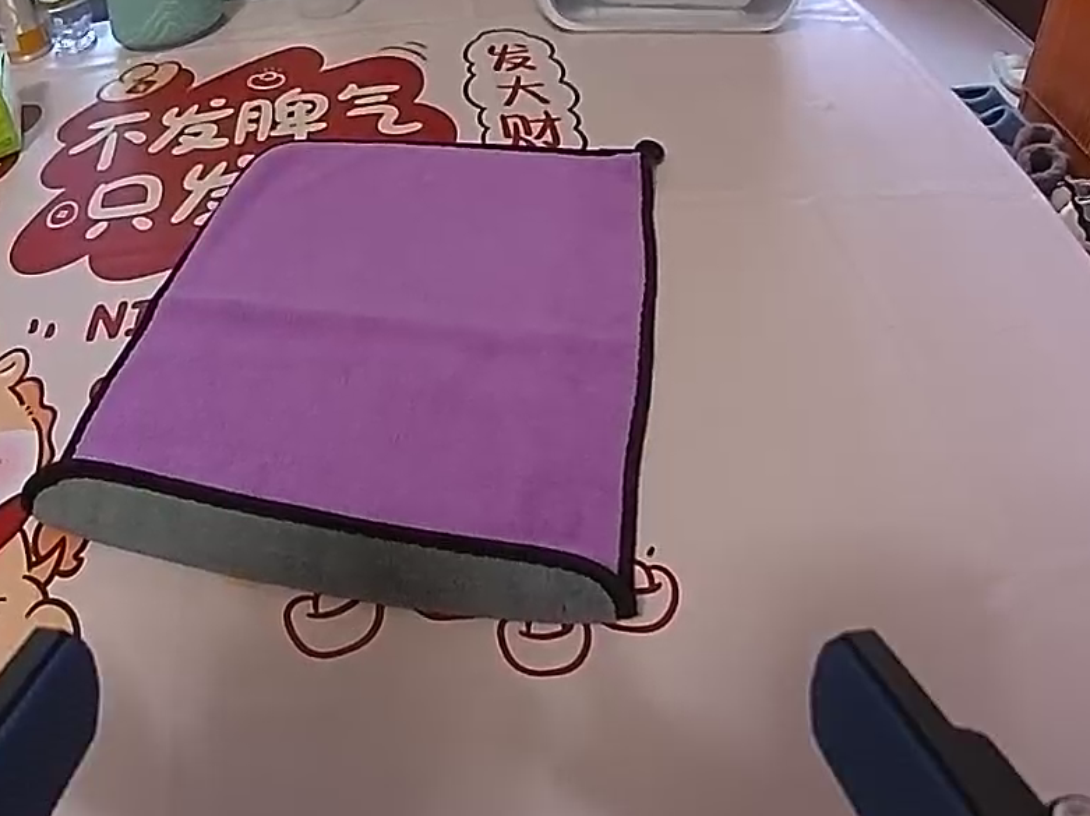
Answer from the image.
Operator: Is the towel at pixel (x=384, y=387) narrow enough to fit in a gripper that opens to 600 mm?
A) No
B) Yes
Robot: B) Yes
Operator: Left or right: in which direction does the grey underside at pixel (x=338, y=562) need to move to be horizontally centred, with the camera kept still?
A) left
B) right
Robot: B) right
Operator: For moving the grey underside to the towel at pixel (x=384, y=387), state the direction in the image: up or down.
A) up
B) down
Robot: A) up
